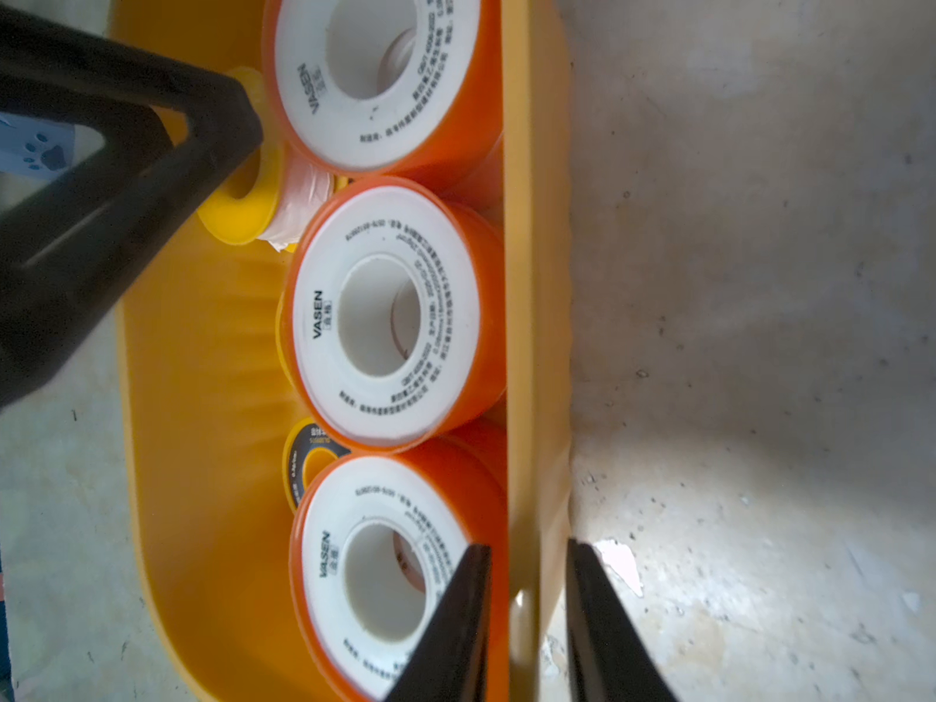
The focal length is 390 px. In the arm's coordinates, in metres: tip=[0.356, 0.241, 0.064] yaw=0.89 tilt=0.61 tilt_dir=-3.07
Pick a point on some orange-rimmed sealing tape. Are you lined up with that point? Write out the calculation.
Orange-rimmed sealing tape: pixel (387, 391)
Going straight down, the gripper lands at: (576, 490)
Error right in the picture ≈ -0.036 m
Error up in the picture ≈ 0.039 m
Picture right, in the arm's axes = (cos(yaw), sin(yaw)) = (cos(0.89), sin(0.89)) = (0.629, 0.777)
Picture up, in the arm's axes = (-sin(yaw), cos(yaw)) = (-0.777, 0.629)
Move = error right × picture right + error up × picture up = -0.036 × (0.629, 0.777) + 0.039 × (-0.777, 0.629) = (-0.053, -0.003) m
New position = tip + move = (0.356, 0.241) + (-0.053, -0.003) = (0.303, 0.238) m
Distance to move = √((-0.053)² + (-0.003)²) = 0.053 m
Lined up (within 0.02 m)? 0.053 ≥ 0.02, so no
